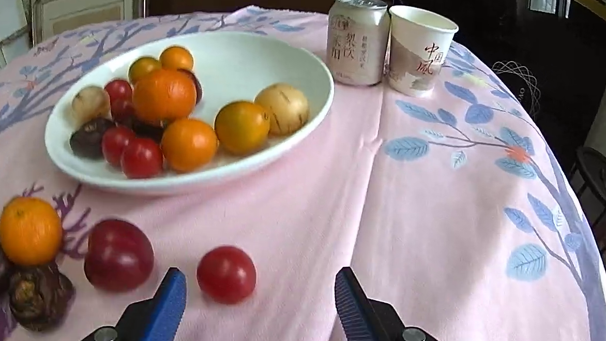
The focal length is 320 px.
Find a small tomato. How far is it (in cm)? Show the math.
Location: (226, 274)
Endpoints: (196, 275), (256, 275)
Size in pixels = 256 − 196 = 60 px
Actual size ≈ 3.0 cm
Depth = focal length × actual size / size in pixels = 320 × 3.0 / 60 = 16.0 cm
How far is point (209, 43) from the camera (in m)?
0.340
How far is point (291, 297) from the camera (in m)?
0.161
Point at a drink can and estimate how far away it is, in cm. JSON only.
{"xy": [357, 40], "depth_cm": 27.4}
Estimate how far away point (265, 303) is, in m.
0.160
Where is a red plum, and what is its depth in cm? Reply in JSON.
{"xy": [119, 255], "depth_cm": 14.6}
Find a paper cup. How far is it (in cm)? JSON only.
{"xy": [419, 50], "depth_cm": 25.5}
